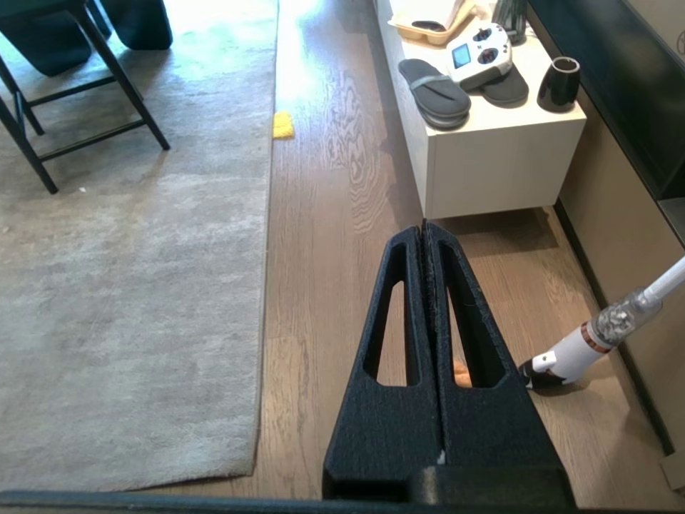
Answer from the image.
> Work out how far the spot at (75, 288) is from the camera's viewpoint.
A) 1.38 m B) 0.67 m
A) 1.38 m
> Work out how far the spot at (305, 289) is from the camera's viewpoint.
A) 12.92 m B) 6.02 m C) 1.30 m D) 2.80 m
C) 1.30 m
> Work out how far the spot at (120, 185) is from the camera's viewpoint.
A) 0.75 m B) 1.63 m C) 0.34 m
B) 1.63 m
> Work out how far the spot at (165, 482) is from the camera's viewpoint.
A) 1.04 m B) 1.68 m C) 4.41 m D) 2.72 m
A) 1.04 m
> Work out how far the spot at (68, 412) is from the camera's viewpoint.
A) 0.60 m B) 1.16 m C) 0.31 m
B) 1.16 m
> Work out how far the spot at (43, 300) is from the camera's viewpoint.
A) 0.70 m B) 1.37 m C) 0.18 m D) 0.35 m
B) 1.37 m
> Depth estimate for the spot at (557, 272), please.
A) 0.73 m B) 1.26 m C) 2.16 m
B) 1.26 m
